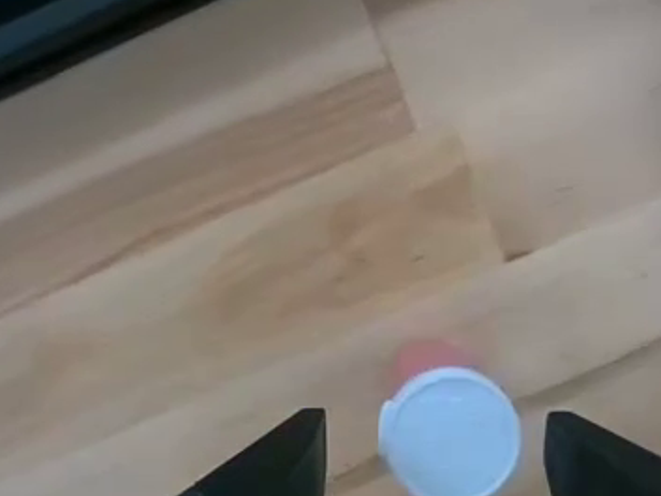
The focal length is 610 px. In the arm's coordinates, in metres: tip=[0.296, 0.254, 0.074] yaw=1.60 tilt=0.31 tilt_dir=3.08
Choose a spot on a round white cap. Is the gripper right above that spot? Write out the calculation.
Round white cap: at (446, 420)
Spot straight below the gripper: (437, 431)
Error right in the picture ~ 0.001 m
Error up in the picture ~ 0.003 m
Picture right, in the arm's axes = (cos(yaw), sin(yaw)) = (cos(1.60), sin(1.60)) = (-0.029, 1.000)
Picture up, in the arm's axes = (-sin(yaw), cos(yaw)) = (-1.000, -0.029)
Move = error right * picture right + error up * picture up = 0.001 * (-0.029, 1.000) + 0.003 * (-1.000, -0.029) = (-0.003, 0.001) m
Target = tip + move = (0.296, 0.254) + (-0.003, 0.001) = (0.293, 0.255) m
Length of the move = sqrt((-0.003)**2 + 0.001**2) = 0.003 m
Lined up (within 0.02 m)? 0.003 < 0.02, so yes
